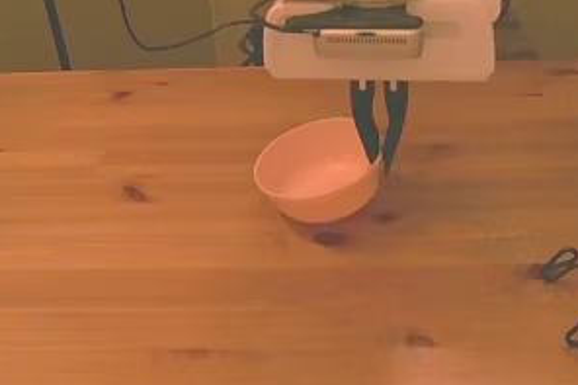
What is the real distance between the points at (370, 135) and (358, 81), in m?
0.05
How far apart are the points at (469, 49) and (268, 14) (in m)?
0.17
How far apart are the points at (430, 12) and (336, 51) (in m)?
0.09
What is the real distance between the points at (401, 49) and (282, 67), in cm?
10.6
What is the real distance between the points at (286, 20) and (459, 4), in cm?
14.6
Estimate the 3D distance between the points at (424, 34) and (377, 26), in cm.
4.0
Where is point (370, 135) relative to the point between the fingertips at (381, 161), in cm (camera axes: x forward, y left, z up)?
-2.2, 1.3, 2.4
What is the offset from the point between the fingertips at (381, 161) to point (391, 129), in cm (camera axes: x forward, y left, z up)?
-2.9, -0.5, 3.0
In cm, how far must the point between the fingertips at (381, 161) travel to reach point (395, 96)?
7.4
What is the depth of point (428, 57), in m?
0.65
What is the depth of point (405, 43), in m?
0.65
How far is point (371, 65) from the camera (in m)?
0.66
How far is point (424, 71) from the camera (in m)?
0.66
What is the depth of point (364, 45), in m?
0.66
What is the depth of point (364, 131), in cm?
70.1
